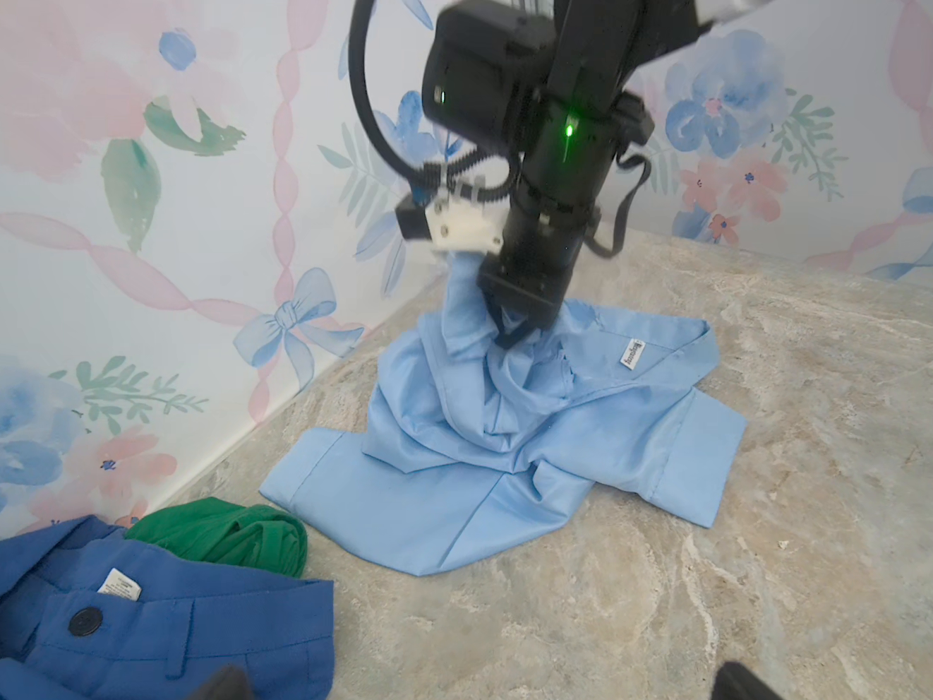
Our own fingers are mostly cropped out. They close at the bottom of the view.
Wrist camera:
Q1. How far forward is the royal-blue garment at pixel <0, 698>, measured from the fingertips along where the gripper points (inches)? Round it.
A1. 6

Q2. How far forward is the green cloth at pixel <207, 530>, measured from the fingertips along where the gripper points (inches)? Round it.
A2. 10

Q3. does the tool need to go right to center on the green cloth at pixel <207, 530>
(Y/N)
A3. N

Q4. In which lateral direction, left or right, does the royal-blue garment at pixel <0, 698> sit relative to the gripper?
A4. left

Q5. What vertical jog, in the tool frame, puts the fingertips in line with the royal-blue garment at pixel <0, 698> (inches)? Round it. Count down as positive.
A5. 8

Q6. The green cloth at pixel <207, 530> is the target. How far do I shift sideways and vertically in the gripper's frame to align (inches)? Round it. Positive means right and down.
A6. -9, 7

